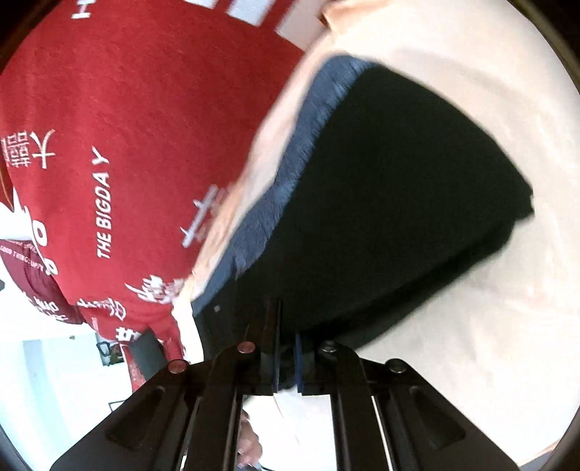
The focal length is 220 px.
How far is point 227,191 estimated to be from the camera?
0.332m

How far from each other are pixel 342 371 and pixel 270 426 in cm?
39.1

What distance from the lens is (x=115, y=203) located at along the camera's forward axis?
0.984ft

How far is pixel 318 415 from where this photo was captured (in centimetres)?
21.6

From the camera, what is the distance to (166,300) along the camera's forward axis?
584mm

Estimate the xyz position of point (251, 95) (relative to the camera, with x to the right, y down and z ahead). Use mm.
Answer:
(-36, -162, 199)

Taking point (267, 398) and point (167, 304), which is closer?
point (267, 398)

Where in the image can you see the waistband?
(290, 180)

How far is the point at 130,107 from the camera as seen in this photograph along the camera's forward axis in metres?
0.173

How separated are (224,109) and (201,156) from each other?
0.223 ft

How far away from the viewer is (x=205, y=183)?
28.0 centimetres

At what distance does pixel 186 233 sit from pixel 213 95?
23.4cm

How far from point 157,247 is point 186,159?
0.219 meters

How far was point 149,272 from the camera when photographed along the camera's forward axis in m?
0.452

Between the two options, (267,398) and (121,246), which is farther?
(121,246)

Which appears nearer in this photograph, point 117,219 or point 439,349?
point 439,349

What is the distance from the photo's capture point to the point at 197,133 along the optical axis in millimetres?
219

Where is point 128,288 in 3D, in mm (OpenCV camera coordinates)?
(-440, 120, 515)
